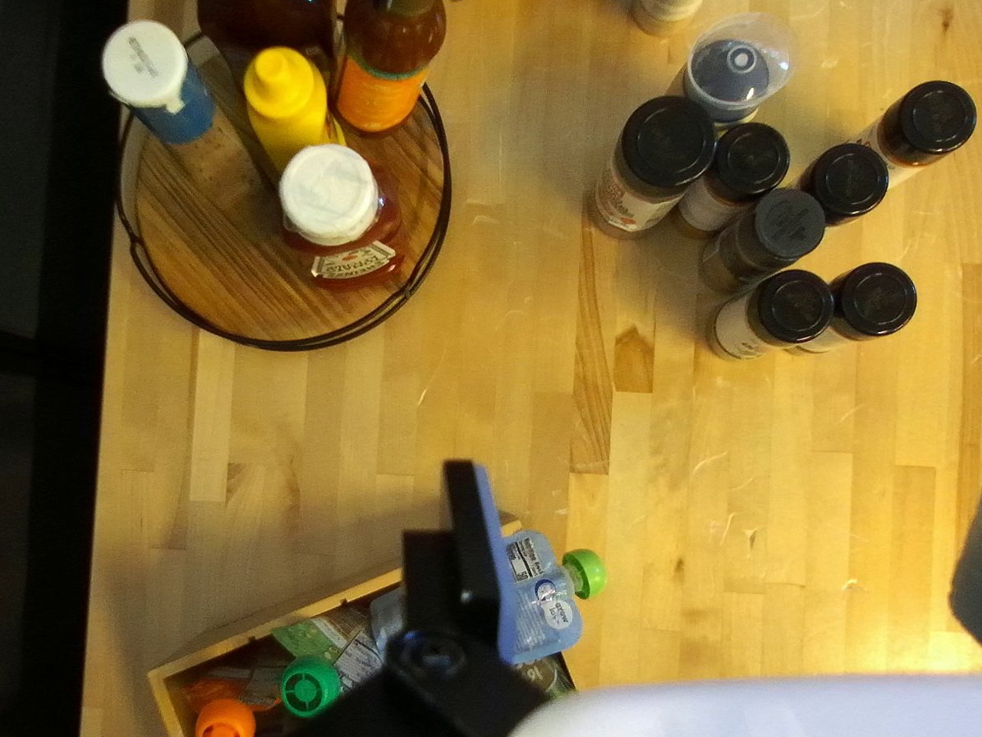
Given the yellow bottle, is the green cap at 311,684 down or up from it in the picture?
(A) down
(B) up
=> (A) down
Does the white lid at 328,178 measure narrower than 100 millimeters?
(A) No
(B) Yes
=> (B) Yes
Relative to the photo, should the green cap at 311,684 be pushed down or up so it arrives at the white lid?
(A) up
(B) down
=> (A) up
